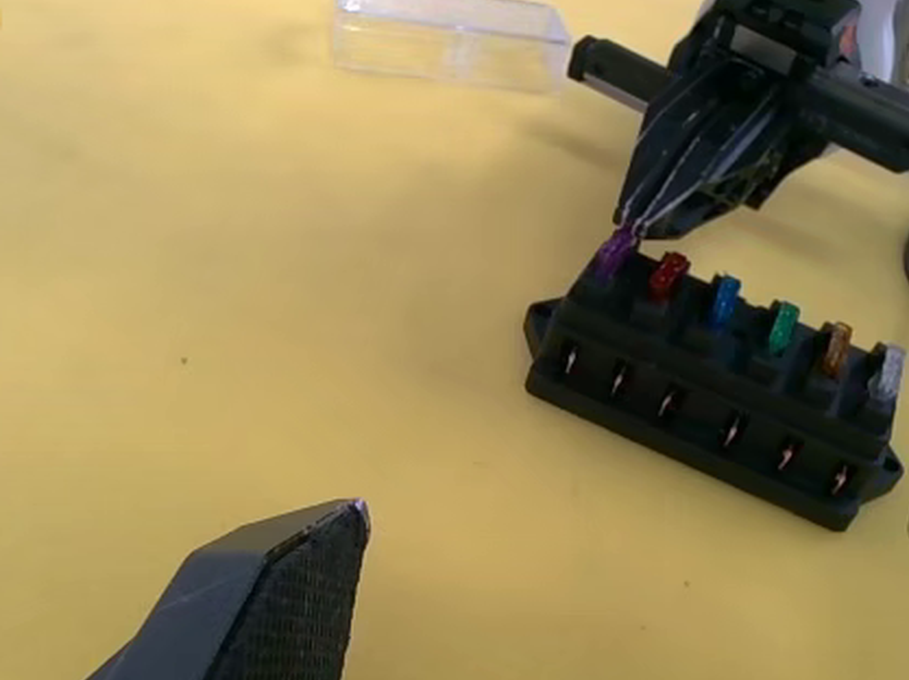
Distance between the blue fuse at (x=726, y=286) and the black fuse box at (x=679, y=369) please Best guess: 27 millimetres.
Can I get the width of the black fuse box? The black fuse box: about 47 millimetres.
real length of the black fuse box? 105 millimetres.
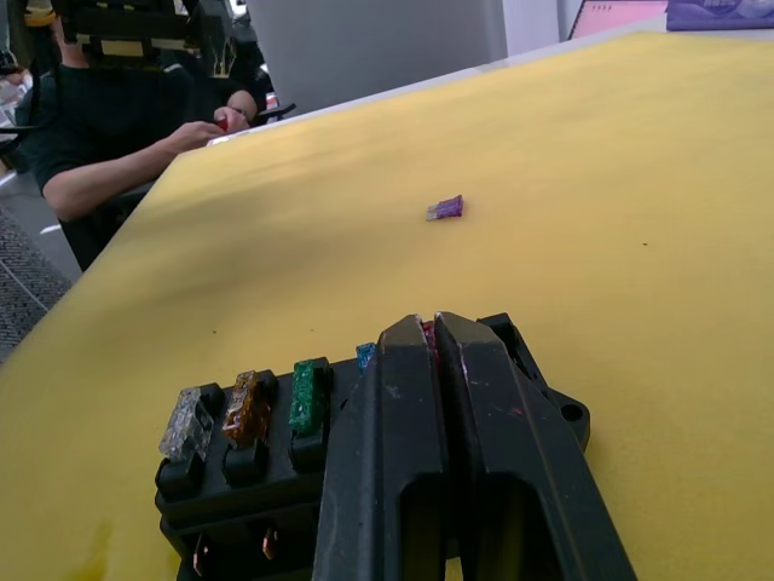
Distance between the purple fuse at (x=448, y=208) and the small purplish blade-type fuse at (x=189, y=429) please Best guess: 156 millimetres.
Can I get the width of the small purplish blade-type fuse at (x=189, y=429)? The small purplish blade-type fuse at (x=189, y=429): about 11 millimetres.
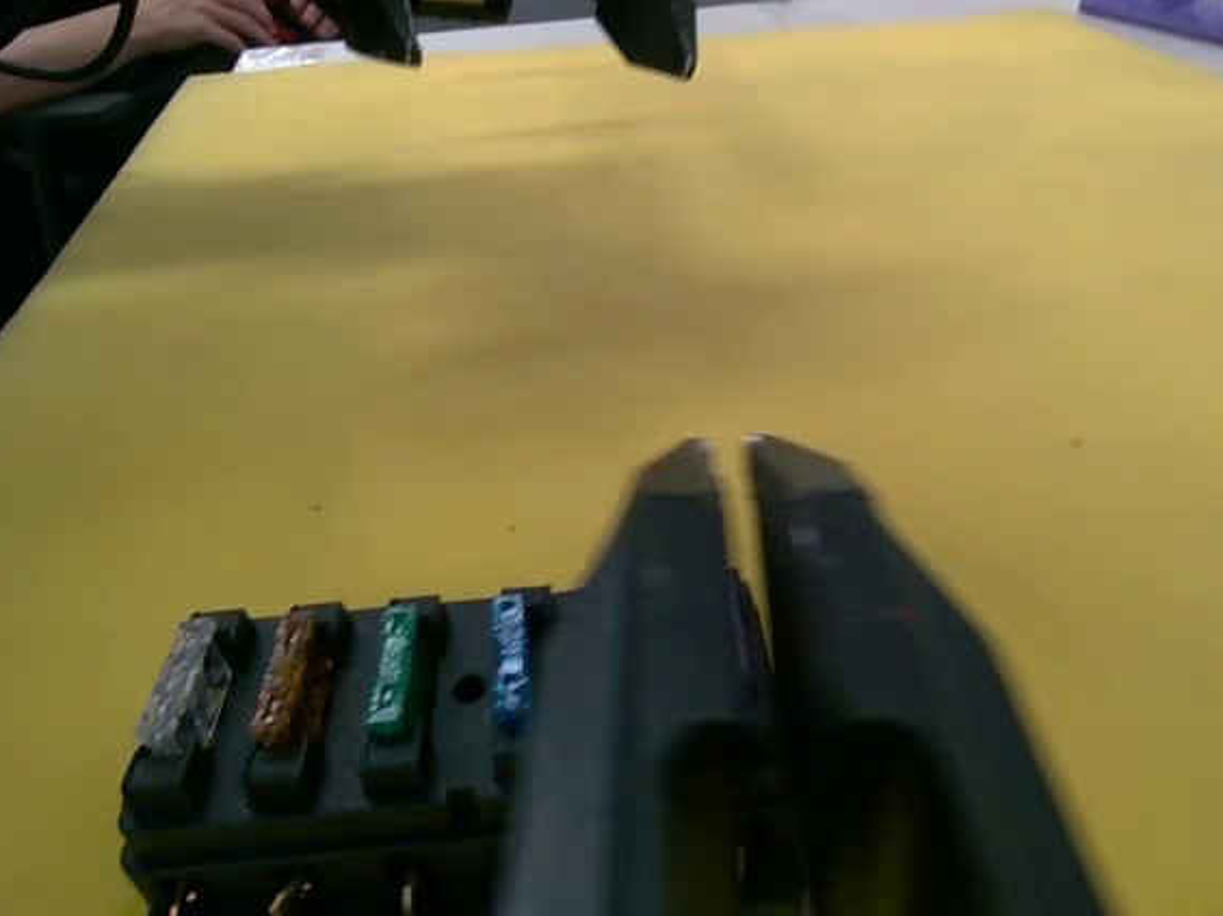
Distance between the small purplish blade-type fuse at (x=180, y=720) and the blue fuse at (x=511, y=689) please Best guess: 44 millimetres.
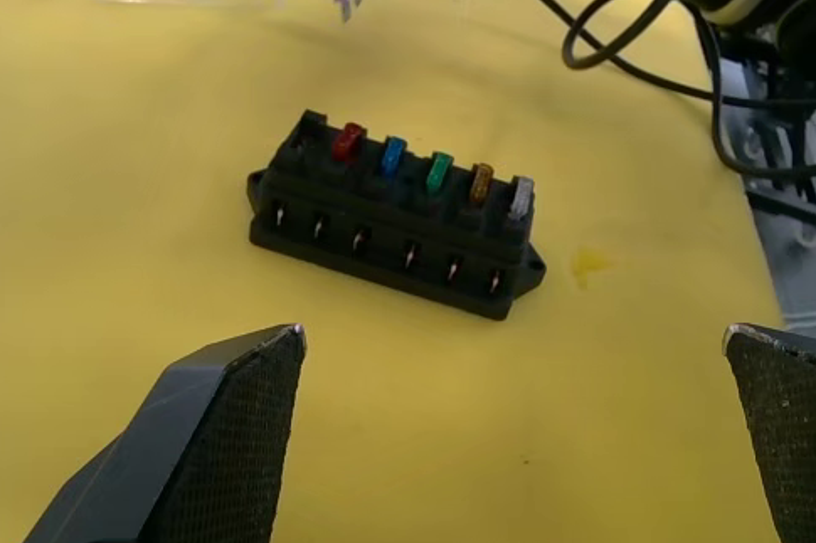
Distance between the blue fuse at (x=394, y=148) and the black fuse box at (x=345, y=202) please Best guess: 27 millimetres.
